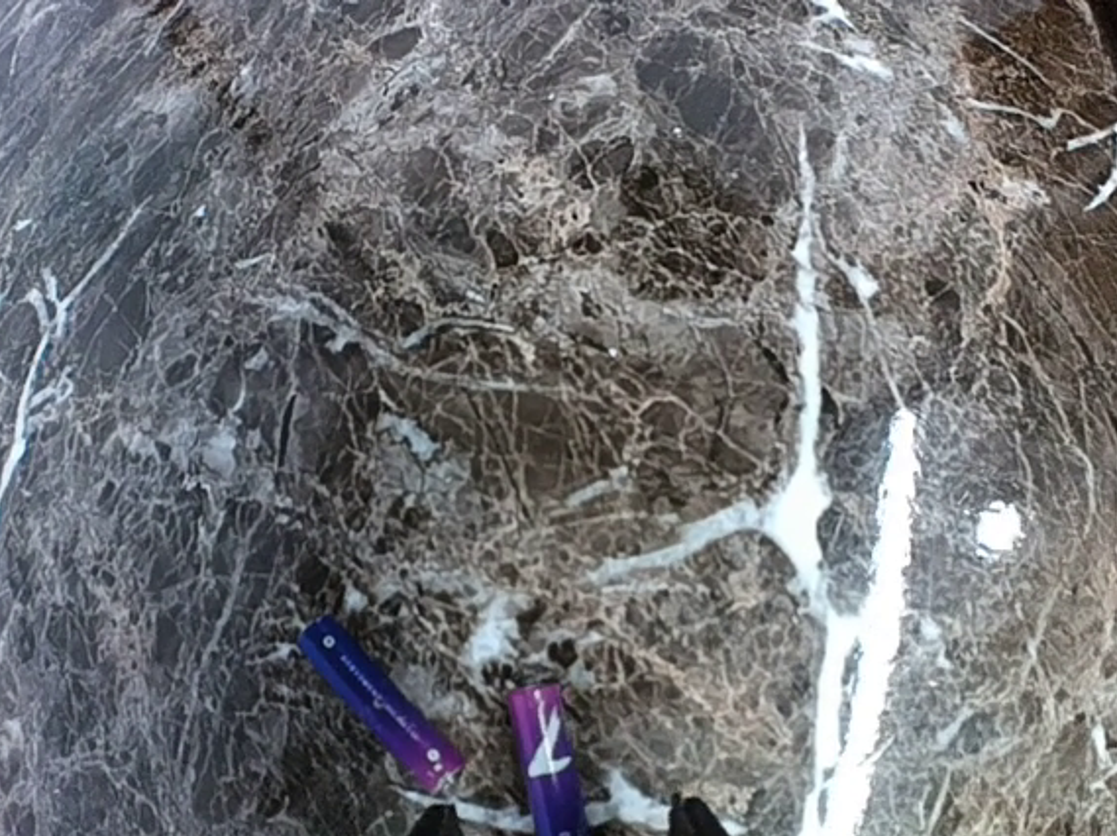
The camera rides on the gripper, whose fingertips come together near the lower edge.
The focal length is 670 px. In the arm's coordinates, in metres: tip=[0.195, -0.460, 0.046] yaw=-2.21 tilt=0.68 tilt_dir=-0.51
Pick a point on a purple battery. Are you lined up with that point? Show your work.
Purple battery: at (538, 717)
Where the gripper would land if lowered straight down: (580, 793)
Error right in the picture ≈ -0.008 m
Error up in the picture ≈ 0.015 m
Picture right, in the arm's axes = (cos(yaw), sin(yaw)) = (cos(-2.21), sin(-2.21)) = (-0.597, -0.803)
Picture up, in the arm's axes = (-sin(yaw), cos(yaw)) = (0.803, -0.597)
Move = error right × picture right + error up × picture up = -0.008 × (-0.597, -0.803) + 0.015 × (0.803, -0.597) = (0.017, -0.003) m
Goal = tip + move = (0.195, -0.460) + (0.017, -0.003) = (0.212, -0.463) m
Length of the move = √(0.017² + (-0.003)²) = 0.017 m
Lined up (within 0.02 m)? 0.017 < 0.02, so yes
